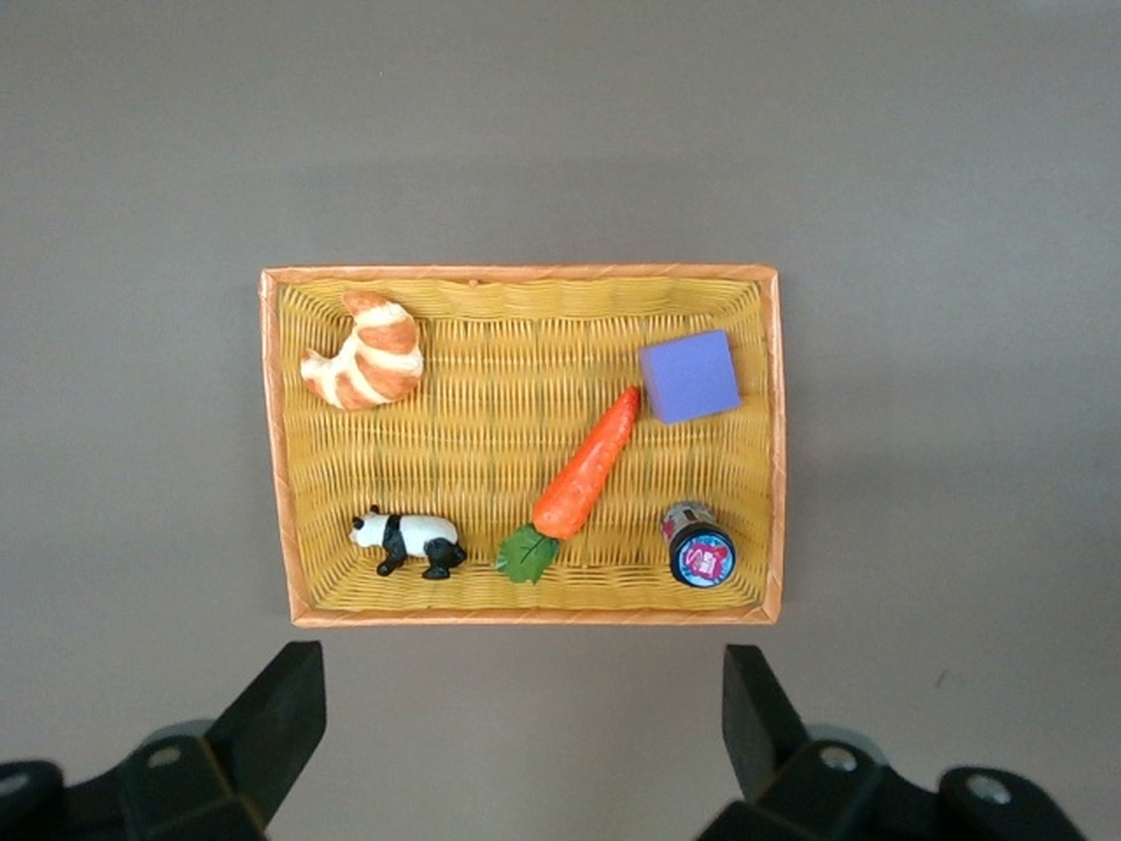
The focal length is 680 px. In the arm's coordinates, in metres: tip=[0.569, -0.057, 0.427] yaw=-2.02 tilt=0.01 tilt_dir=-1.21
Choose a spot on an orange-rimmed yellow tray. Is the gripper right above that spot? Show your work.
Orange-rimmed yellow tray: pixel (526, 612)
Spot straight below the gripper: (553, 458)
Gap right in the picture ≈ -0.024 m
Gap up in the picture ≈ -0.116 m
Picture right, in the arm's axes = (cos(yaw), sin(yaw)) = (cos(-2.02), sin(-2.02)) = (-0.434, -0.901)
Picture up, in the arm's axes = (-sin(yaw), cos(yaw)) = (0.901, -0.434)
Move = gap right · picture right + gap up · picture up = -0.024 · (-0.434, -0.901) + (-0.116) · (0.901, -0.434) = (-0.094, 0.072) m
New position = tip + move = (0.569, -0.057) + (-0.094, 0.072) = (0.475, 0.015) m
Distance to move = √((-0.094)² + 0.072²) = 0.118 m
Lined up (within 0.02 m)? 0.118 ≥ 0.02, so no
